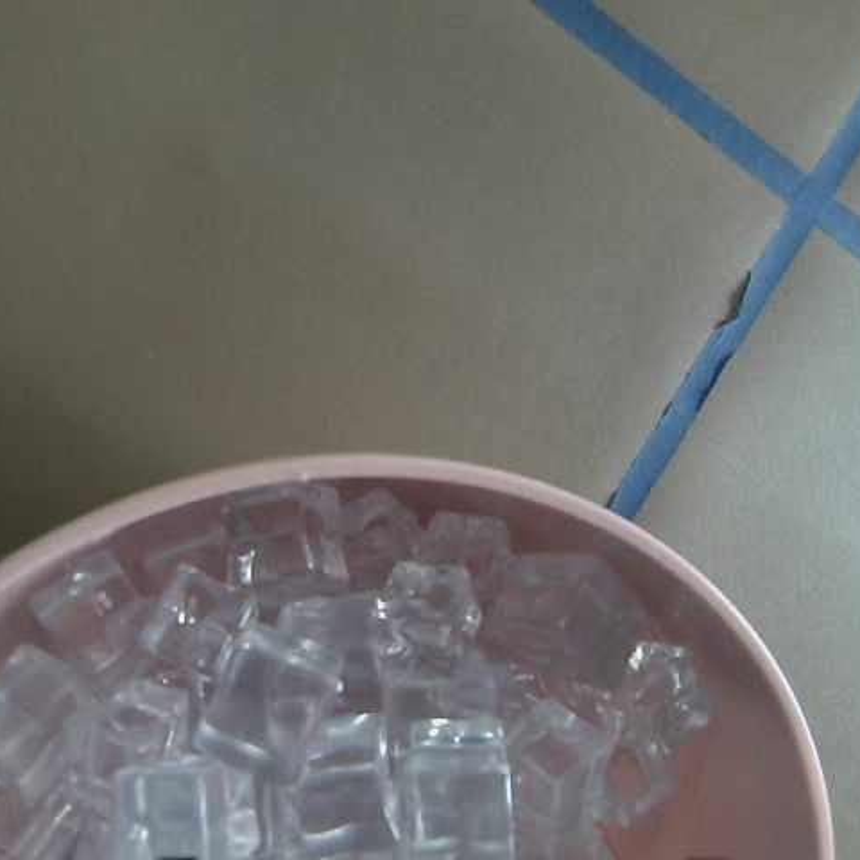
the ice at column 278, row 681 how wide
The estimated width of the ice at column 278, row 681 is 2.2cm.

